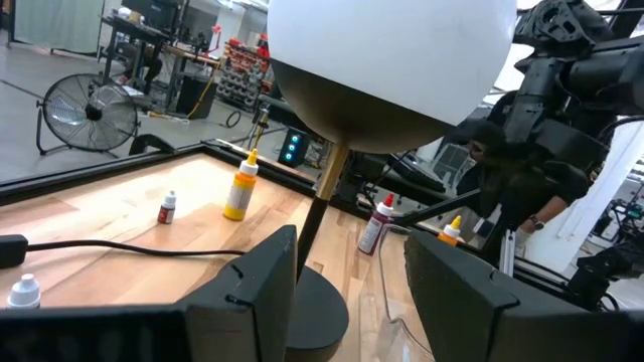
> How far into the scene is the spot at pixel (337,117), counting from the camera?
268mm
> The spot at pixel (19,45): more than 2000mm from the lens or not?
yes
> What's the length of the vector from the spot at pixel (36,137) to the spot at pixel (238,282)?
2793mm
